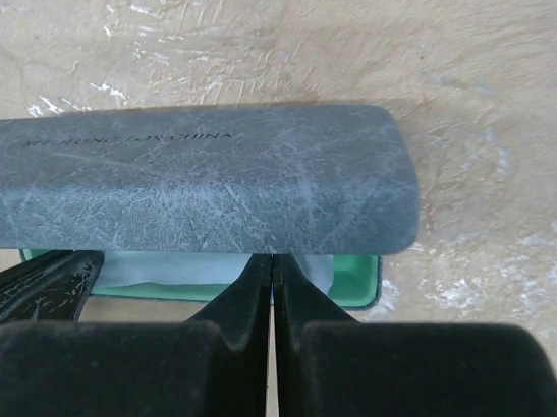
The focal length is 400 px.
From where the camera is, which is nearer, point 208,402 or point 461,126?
point 208,402

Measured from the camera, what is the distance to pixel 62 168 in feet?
0.332

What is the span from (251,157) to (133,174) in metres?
0.028

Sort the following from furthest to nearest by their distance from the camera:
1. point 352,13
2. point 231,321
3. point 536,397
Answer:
point 352,13 → point 231,321 → point 536,397

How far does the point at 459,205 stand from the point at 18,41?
0.197m

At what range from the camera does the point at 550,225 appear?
159 millimetres

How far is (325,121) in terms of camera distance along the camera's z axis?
0.395 feet

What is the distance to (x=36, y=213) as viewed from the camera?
9.4 cm

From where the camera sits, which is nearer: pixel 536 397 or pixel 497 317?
pixel 536 397

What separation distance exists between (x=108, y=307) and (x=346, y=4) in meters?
0.178

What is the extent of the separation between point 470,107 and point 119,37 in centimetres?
14.1

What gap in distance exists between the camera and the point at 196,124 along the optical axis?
4.98 inches

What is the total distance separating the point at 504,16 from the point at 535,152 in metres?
0.051

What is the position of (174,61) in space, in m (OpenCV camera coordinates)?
(-0.042, -0.060, 0.161)

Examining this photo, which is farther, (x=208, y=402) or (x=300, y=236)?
(x=300, y=236)

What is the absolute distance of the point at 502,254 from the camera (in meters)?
0.165

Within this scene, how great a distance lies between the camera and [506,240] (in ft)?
0.535

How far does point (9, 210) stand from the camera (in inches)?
3.72

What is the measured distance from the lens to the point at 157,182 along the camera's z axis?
0.293 feet

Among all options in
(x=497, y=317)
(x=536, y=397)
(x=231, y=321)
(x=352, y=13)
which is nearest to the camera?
(x=536, y=397)

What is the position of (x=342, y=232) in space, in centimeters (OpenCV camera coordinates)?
(1.4, 0.5, 8.6)

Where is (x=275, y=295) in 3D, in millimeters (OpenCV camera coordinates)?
(-1, 21, 99)
